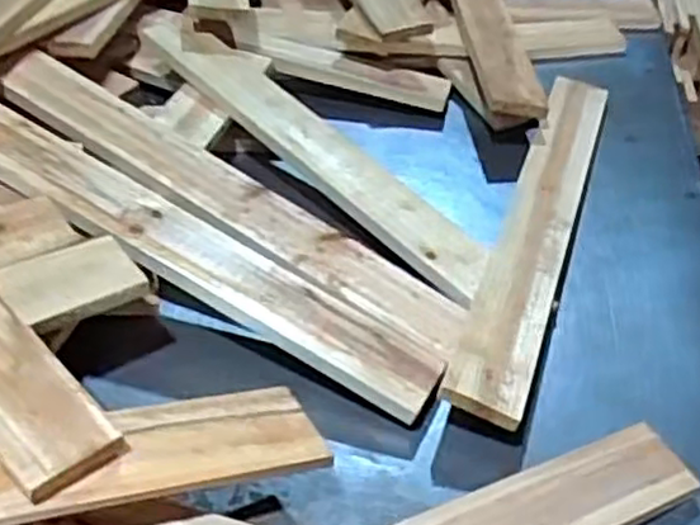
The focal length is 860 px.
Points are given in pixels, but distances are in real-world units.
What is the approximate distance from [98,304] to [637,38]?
30.74 inches

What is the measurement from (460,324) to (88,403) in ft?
0.970

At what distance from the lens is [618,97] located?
97.7cm

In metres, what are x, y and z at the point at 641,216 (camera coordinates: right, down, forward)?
(0.287, -0.046, 0.842)

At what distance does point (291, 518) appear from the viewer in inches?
22.49

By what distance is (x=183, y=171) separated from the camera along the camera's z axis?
0.730m

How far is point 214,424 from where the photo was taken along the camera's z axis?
54.4cm

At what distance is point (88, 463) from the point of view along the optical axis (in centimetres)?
49.2

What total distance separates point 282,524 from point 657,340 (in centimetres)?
35.0

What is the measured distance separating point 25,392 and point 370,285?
28.0 centimetres

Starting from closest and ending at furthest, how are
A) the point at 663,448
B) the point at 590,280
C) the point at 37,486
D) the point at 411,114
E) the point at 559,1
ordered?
the point at 37,486, the point at 663,448, the point at 590,280, the point at 411,114, the point at 559,1

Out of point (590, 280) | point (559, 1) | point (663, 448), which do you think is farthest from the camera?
point (559, 1)

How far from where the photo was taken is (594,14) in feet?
3.609

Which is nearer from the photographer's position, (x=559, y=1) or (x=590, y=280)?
(x=590, y=280)

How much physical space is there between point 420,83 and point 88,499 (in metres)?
0.613

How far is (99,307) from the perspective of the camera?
59.9 centimetres

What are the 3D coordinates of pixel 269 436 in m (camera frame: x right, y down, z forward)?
(-0.051, 0.110, 0.545)

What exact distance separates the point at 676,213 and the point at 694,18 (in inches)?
26.04

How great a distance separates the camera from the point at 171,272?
0.649m

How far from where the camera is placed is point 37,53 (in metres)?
0.800

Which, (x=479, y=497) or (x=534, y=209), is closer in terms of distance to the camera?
(x=479, y=497)

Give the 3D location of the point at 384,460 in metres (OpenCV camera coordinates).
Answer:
(0.025, 0.139, 0.604)

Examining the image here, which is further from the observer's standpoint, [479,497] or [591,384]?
[591,384]
